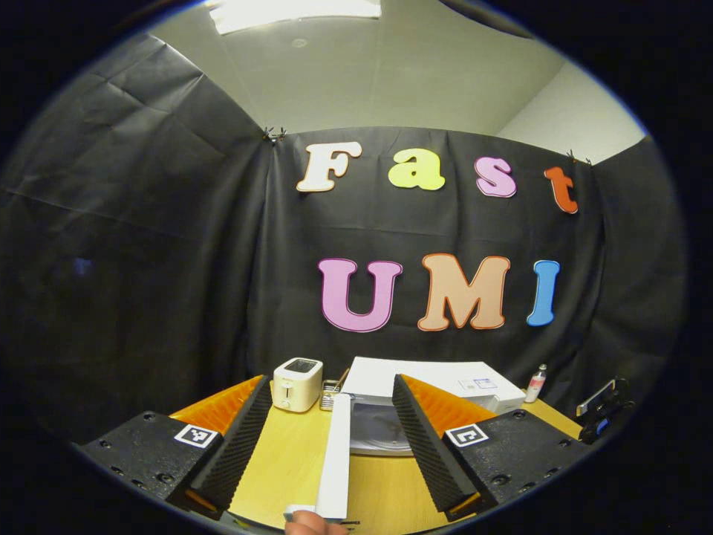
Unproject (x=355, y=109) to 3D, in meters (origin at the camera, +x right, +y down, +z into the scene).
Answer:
(0.027, -1.322, 1.392)

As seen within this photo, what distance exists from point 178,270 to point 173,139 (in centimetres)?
48.0

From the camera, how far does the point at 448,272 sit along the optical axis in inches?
32.16

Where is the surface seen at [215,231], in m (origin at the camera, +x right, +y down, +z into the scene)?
(-0.479, -0.145, 0.701)

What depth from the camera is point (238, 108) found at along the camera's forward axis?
0.723 metres

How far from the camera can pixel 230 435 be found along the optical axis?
0.064m

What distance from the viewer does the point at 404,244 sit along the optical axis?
859 mm

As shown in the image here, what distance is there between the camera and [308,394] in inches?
24.44

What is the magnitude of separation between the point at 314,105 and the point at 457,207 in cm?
143.2

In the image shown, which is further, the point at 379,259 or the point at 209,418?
the point at 379,259

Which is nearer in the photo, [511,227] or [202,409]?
[202,409]

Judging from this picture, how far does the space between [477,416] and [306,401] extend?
2.242ft

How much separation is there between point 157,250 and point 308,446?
28.49 inches

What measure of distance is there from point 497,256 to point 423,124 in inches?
52.75

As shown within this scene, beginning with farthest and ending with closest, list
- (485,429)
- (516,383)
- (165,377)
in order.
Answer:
(516,383) > (165,377) > (485,429)

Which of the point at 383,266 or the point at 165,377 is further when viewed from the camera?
the point at 383,266

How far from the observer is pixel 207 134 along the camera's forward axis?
601 mm

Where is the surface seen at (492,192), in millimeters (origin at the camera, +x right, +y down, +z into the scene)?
(580, -355, 838)

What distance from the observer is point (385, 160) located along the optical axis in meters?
0.920

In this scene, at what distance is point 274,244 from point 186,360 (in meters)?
0.603

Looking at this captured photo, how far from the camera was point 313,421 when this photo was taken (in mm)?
564

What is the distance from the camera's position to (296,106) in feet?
4.567

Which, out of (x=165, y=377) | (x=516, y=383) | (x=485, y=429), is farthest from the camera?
(x=516, y=383)
